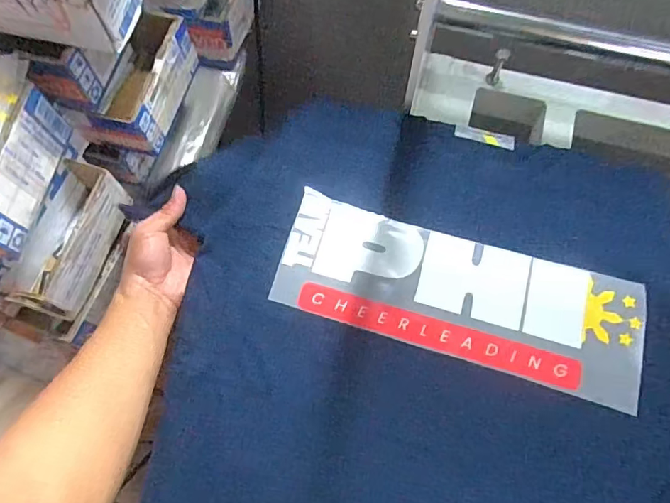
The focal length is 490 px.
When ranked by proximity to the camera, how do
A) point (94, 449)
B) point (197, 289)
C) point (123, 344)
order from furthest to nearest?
point (197, 289) → point (123, 344) → point (94, 449)

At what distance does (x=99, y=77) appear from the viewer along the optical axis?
1.757 feet

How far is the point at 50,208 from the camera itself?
0.529 m

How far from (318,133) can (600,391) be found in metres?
0.385

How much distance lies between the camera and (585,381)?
461 millimetres

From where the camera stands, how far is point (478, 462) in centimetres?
45.4

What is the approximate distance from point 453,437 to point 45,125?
49.9 cm

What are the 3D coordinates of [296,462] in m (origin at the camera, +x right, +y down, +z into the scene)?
(-0.036, 0.195, 0.450)

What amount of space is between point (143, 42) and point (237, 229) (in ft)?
1.115

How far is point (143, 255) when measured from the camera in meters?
0.474

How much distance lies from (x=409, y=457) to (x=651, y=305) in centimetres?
27.6

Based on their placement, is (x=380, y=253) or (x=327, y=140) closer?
(x=380, y=253)

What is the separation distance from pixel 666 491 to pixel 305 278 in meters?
0.365

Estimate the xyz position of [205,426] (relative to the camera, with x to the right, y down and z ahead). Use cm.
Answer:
(-12.1, 16.3, 45.0)

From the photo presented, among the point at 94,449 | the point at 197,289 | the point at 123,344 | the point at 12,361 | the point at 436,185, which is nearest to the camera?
the point at 94,449

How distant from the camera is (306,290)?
1.615 feet

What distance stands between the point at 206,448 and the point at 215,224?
218 mm

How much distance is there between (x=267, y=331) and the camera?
1.573 feet

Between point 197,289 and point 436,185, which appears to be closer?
point 197,289

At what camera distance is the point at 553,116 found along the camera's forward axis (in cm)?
71.7

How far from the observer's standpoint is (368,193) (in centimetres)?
53.5

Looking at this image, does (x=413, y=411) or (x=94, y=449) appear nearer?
(x=94, y=449)

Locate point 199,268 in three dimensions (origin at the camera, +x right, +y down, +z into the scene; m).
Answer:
(-0.139, 0.017, 0.498)
